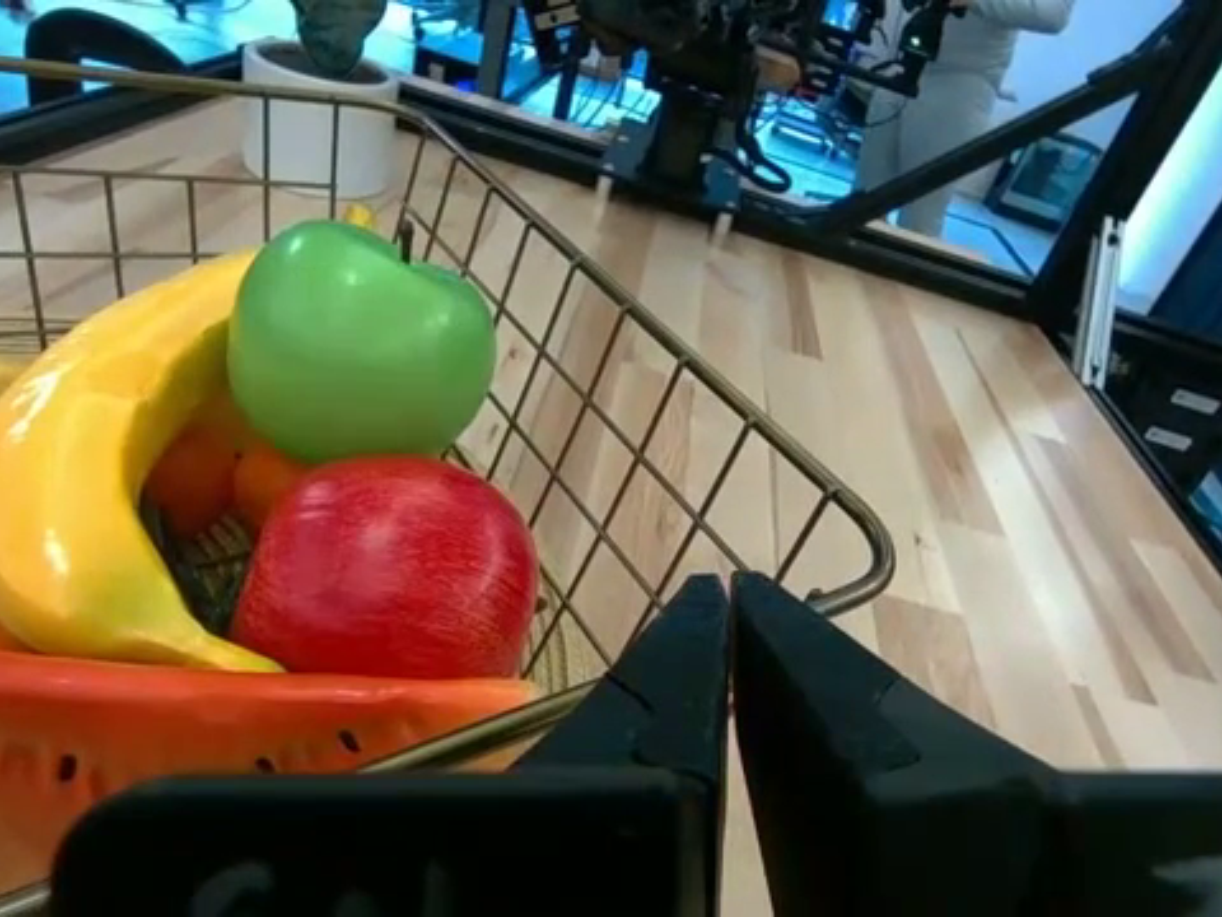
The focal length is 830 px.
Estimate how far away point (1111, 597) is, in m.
0.41
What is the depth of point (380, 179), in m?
0.57
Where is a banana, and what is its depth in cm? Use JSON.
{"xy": [70, 485], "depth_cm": 19.1}
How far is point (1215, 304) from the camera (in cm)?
317.0
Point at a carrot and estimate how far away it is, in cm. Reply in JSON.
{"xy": [161, 727], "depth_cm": 16.1}
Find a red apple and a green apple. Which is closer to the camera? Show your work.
Red apple: pixel (390, 574), depth ≈ 20.0 cm
Green apple: pixel (357, 345), depth ≈ 23.1 cm
Compare the depths: 20.0 < 23.1
Closer: red apple
